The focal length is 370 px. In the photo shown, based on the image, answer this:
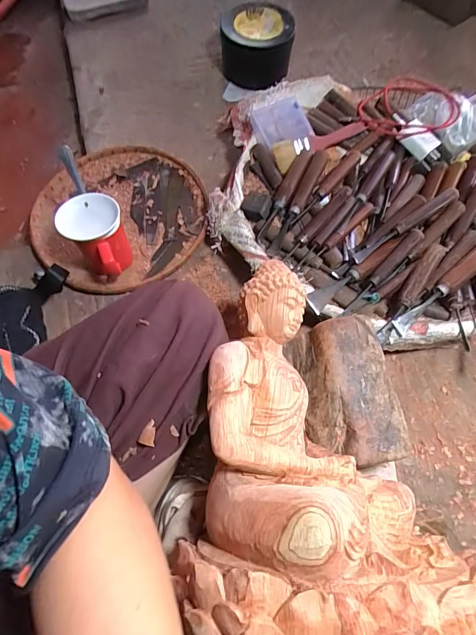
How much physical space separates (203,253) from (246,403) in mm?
359

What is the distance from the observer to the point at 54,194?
2.276ft

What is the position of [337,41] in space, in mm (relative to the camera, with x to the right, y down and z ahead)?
(252, -697, 926)

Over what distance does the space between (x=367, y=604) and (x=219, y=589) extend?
8.7 centimetres

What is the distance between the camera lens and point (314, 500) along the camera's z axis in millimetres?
221

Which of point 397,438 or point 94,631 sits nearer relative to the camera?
point 94,631

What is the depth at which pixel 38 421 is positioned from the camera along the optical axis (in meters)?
0.21

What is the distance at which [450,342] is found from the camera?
20.80 inches

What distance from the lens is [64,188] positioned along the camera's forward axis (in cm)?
69.7

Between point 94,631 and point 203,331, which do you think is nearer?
point 94,631

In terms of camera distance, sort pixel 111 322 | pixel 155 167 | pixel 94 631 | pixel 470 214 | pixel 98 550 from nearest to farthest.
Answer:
pixel 94 631
pixel 98 550
pixel 111 322
pixel 470 214
pixel 155 167

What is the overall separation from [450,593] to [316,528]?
0.291 feet

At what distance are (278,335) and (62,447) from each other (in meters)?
0.22

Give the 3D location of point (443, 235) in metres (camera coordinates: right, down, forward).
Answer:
(0.302, -0.120, 0.538)

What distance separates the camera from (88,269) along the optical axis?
612mm

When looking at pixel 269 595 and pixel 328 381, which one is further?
pixel 328 381

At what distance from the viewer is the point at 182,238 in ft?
2.08

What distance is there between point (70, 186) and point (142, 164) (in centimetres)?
14.4

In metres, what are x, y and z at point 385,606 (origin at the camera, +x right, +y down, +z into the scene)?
(0.080, 0.157, 0.199)

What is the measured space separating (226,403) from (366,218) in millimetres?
404

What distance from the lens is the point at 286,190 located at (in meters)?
0.56

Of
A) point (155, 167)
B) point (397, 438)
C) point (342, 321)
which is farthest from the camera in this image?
point (155, 167)

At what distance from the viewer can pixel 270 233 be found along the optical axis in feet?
1.81
